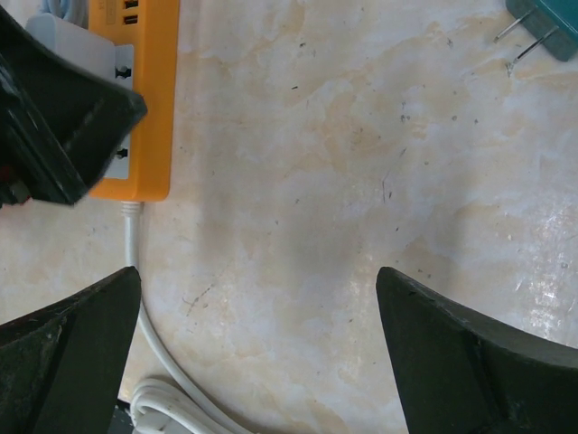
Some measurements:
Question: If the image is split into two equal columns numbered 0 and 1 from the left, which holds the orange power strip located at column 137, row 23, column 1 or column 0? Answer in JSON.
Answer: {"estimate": "column 0"}

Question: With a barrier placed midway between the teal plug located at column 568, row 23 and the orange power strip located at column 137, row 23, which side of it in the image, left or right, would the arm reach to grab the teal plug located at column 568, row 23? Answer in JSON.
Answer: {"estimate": "right"}

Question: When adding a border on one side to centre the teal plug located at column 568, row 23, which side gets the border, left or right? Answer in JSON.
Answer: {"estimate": "right"}

